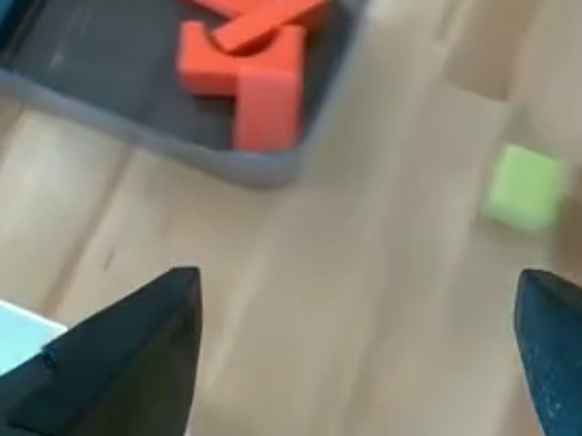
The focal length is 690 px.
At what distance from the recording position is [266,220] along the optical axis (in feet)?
1.151

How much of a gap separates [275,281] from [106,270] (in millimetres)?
85

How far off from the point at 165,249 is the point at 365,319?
10.6 centimetres

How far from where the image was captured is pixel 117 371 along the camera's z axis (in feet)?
0.235

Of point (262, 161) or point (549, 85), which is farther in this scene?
point (549, 85)

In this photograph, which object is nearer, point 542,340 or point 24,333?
point 542,340

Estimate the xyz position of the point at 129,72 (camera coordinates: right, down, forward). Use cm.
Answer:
(-8.7, -7.9, 37.0)

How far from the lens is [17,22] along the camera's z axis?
376 mm

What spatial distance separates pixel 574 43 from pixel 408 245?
0.492 feet

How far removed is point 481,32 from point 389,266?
0.143 m

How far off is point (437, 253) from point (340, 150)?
73mm

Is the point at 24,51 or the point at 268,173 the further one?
the point at 24,51

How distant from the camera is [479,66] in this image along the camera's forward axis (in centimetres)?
36.8

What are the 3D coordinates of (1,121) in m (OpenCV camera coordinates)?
(-0.156, -0.052, 0.369)

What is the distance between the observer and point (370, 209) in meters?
0.351

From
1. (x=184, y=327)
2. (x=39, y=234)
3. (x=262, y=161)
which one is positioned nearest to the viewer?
(x=184, y=327)

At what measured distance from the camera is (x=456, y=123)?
1.183 feet

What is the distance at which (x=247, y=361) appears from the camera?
0.335 meters

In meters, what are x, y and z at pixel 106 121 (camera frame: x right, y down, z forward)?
(-0.091, -0.048, 0.336)

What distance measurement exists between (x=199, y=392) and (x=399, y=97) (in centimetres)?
18.3

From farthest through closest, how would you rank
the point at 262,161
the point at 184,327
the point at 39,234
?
the point at 39,234, the point at 262,161, the point at 184,327

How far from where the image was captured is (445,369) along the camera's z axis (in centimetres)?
33.0

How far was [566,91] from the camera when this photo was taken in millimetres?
363
